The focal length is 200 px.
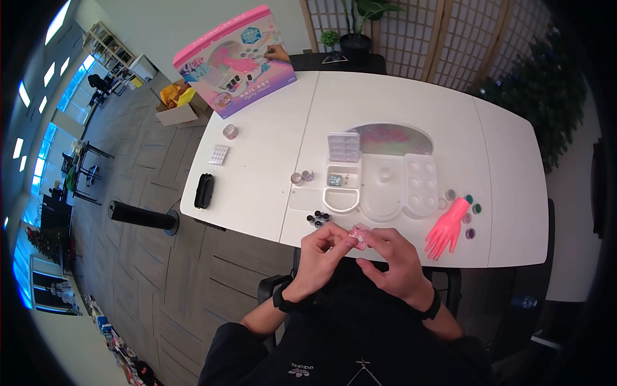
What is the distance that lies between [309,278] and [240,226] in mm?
318

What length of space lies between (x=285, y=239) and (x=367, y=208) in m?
0.222

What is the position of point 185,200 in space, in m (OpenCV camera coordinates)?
(-0.428, 0.043, 0.609)

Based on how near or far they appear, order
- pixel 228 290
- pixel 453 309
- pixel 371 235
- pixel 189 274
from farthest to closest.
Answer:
pixel 189 274
pixel 228 290
pixel 453 309
pixel 371 235

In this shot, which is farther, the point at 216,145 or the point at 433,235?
the point at 216,145

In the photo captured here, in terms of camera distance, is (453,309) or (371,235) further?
(453,309)

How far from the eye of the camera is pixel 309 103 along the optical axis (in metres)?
0.601

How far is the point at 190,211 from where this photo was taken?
1.926 ft

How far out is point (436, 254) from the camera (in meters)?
0.395

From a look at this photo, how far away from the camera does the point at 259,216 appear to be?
0.535 m

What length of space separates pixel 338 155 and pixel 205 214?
44.3 centimetres

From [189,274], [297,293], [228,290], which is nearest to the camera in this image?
[297,293]

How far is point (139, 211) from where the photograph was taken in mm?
1797

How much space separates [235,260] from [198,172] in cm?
90.5

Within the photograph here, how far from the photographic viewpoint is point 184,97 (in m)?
1.398

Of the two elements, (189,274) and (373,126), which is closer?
(373,126)

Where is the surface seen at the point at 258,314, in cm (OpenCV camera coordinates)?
(-9.6, 25.8, 33.6)

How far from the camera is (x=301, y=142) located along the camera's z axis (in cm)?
56.7

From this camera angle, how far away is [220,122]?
66.3cm

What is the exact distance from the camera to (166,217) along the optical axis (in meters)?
1.597

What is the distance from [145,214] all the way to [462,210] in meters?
2.675

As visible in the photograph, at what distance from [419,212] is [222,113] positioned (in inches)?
27.12

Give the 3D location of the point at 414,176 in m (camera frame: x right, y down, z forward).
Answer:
(0.266, -0.029, 0.428)
